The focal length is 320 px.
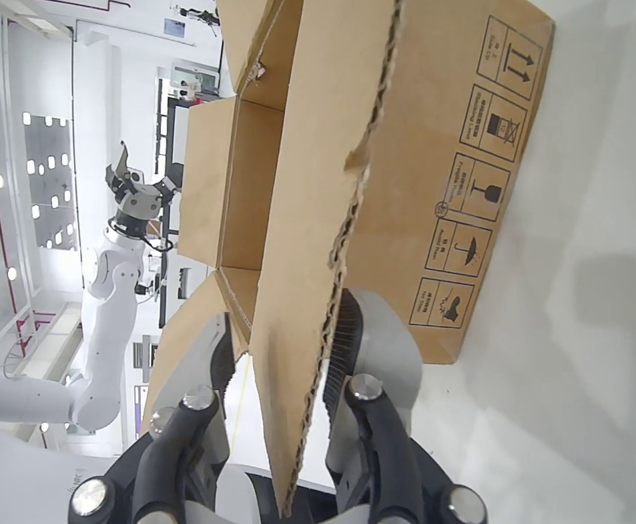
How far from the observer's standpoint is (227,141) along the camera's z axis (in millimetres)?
443

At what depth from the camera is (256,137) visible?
449mm

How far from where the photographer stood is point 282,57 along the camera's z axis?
0.335 m

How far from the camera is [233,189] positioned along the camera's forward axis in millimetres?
450

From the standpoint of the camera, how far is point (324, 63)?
0.130m

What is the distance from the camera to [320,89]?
128 mm

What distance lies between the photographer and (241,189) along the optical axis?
0.454m

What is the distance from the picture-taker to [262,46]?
31.2 cm

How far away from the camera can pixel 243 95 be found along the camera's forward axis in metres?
0.418
